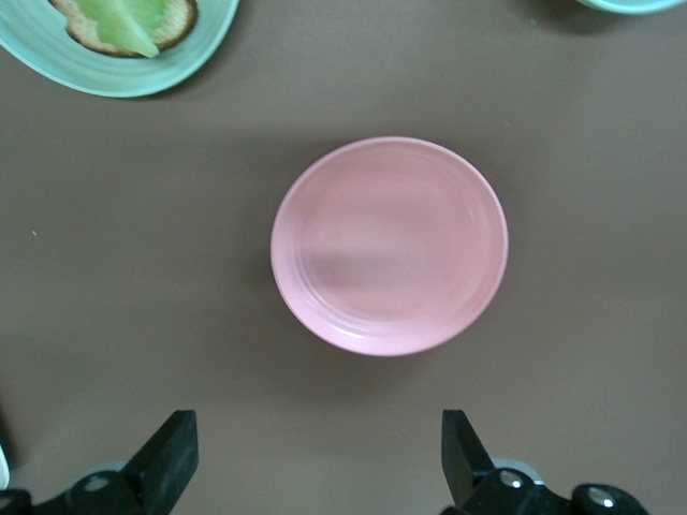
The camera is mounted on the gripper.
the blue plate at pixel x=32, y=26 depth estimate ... 0.29 m
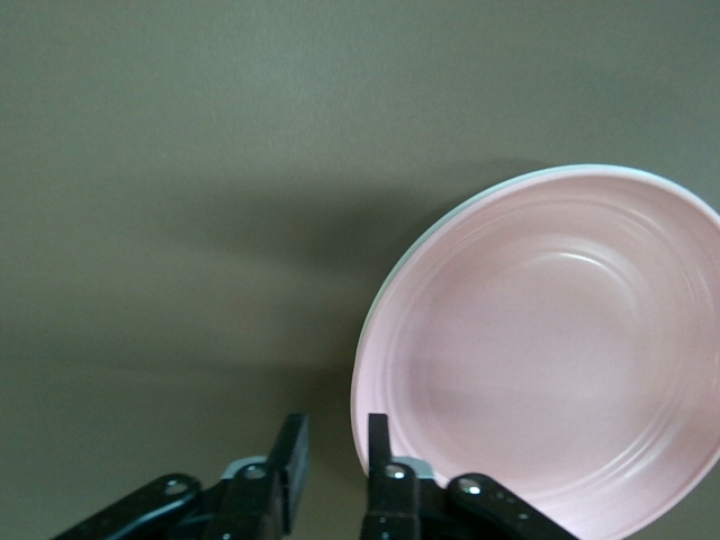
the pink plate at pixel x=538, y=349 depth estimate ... 0.22 m
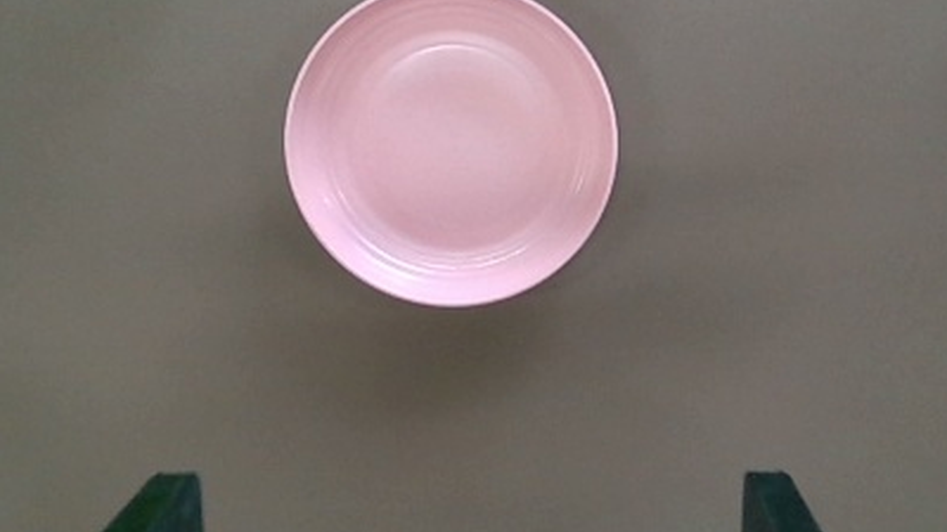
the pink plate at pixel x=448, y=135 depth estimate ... 0.57 m
